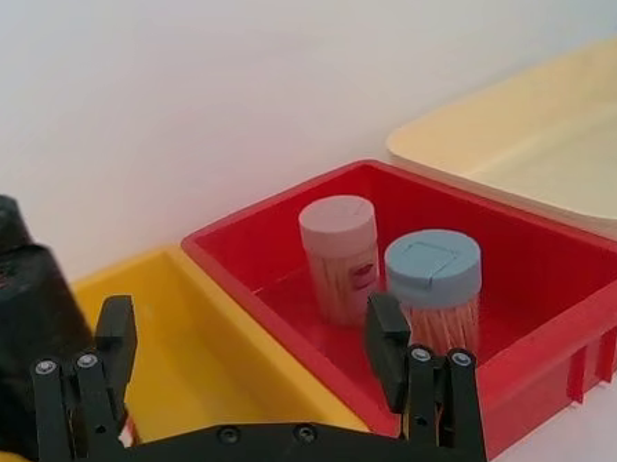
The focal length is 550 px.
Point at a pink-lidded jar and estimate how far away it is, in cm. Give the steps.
Pixel: (338, 259)
Opposite edges: (335, 196), (343, 324)
Apparent size = √((343 − 335)² + (324 − 196)²) = 128 px
Real size ≈ 9.3 cm
Depth = focal length × real size ÷ apparent size = 550 × 9.3 ÷ 128 = 40.0 cm
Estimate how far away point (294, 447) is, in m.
0.111
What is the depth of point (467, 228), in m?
0.390
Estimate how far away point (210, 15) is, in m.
0.417
